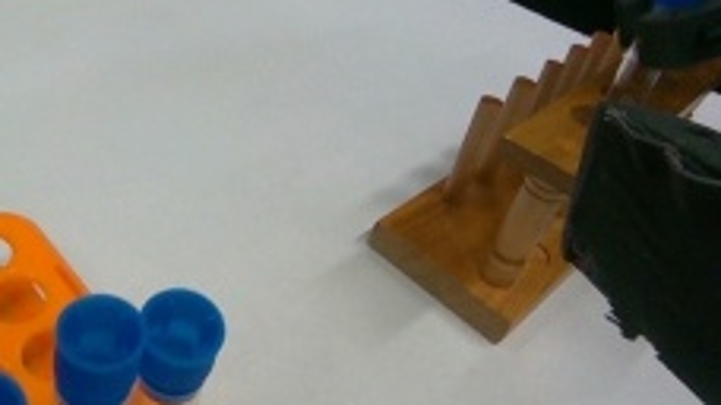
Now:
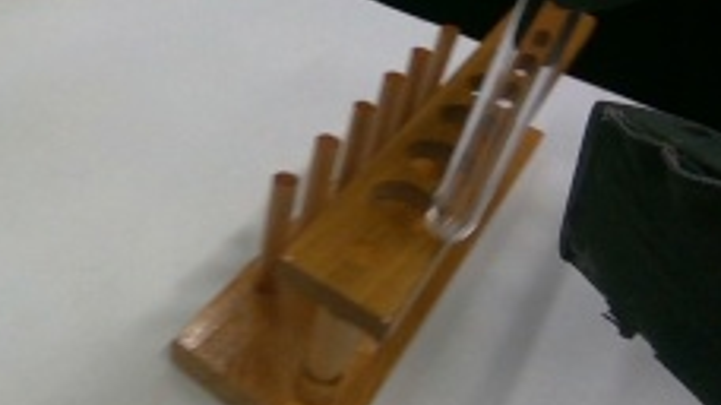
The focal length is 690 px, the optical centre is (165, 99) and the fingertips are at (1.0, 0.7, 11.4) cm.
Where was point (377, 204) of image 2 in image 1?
[575, 118]
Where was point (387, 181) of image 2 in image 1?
[583, 105]
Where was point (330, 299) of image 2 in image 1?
[543, 169]
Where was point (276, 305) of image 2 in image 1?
[461, 214]
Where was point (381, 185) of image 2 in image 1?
[578, 107]
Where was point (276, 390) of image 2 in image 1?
[464, 268]
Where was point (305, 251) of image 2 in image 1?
[522, 135]
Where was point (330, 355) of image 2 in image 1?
[518, 240]
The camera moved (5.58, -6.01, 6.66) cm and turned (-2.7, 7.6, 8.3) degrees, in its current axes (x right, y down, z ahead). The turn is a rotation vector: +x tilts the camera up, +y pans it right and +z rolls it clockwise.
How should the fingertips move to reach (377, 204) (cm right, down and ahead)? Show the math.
Same point in image 1: (575, 118)
Lens distortion: small
With the camera's turn undone = (575, 118) rotated by (2.7, -7.6, -8.3) degrees = (457, 36)
Shift in y = 36 − 204 = -168 px
Pixels from centre = 36 − 99 = -63 px
Depth = (focal length × move down − pixels from centre × move ahead) / shift = (690 × (-6.01) − (-63) × 6.66) / (-168) = (-4146.9 − (-419.58)) / (-168) = -3727.32 / (-168) = 22.2 cm
Right of the camera = (x − centre x) × depth / focal length = (377 − 165) × 22.2 / 690 = 6.8 cm
Down from the camera = (y − centre y) × depth / focal length = (204 − 99) × 22.2 / 690 = 3.4 cm
From the fingertips = (right, down, depth) − fingertips = (6.8, 3.4, 22.2) − (1.0, 0.7, 11.4) = (5.8, 2.7, 10.8) cm
Is that point where the fingertips would close? no
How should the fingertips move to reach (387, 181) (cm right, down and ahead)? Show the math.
Same point in image 1: (583, 105)
Lens distortion: small
With the camera's turn undone = (583, 105) rotated by (2.7, -7.6, -8.3) degrees = (462, 23)
Shift in y = 23 − 181 = -158 px
Pixels from centre = 23 − 99 = -76 px
Depth = (focal length × move down − pixels from centre × move ahead) / shift = (690 × (-6.01) − (-76) × 6.66) / (-158) = (-4146.9 − (-506.16)) / (-158) = -3640.74 / (-158) = 23.0 cm
Right of the camera = (x − centre x) × depth / focal length = (387 − 165) × 23.0 / 690 = 7.4 cm
Down from the camera = (y − centre y) × depth / focal length = (181 − 99) × 23.0 / 690 = 2.7 cm
From the fingertips = (right, down, depth) − fingertips = (7.4, 2.7, 23.0) − (1.0, 0.7, 11.4) = (6.4, 2.0, 11.6) cm
Is that point where the fingertips would close? no
